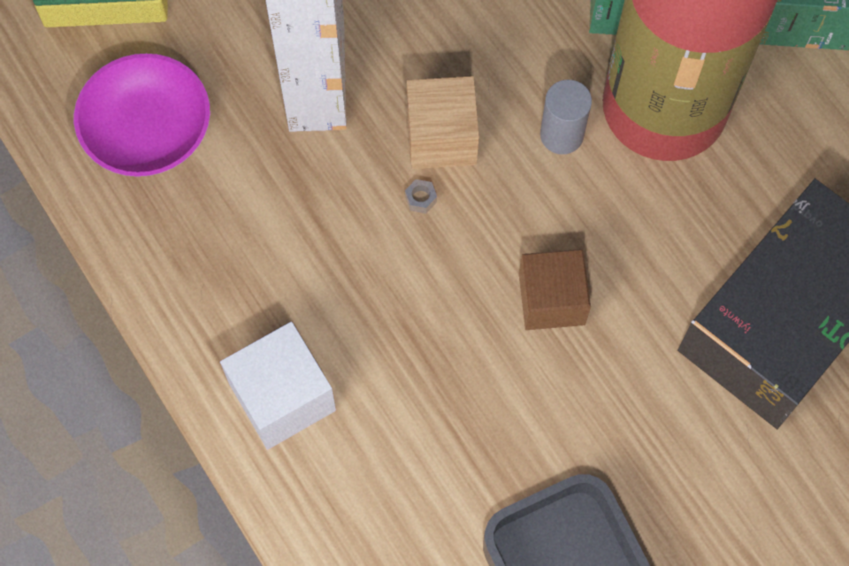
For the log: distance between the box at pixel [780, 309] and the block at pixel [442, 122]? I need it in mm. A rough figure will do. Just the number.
251
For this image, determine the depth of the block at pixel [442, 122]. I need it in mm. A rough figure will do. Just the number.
1051
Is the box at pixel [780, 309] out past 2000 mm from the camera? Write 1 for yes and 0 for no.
0
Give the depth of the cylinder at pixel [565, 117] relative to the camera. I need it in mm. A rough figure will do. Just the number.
1044
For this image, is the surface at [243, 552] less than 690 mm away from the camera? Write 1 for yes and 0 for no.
0
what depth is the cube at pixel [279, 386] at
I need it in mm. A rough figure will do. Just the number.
982
